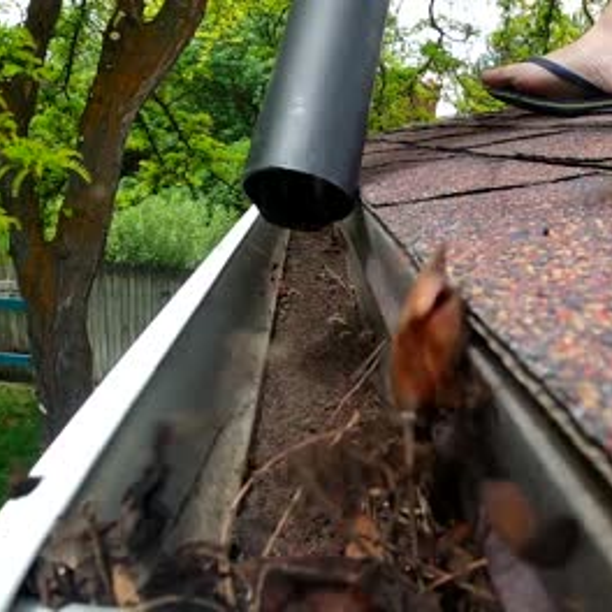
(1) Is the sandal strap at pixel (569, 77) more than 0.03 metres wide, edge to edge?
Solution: no
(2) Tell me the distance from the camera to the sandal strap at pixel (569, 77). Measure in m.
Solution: 1.54 metres
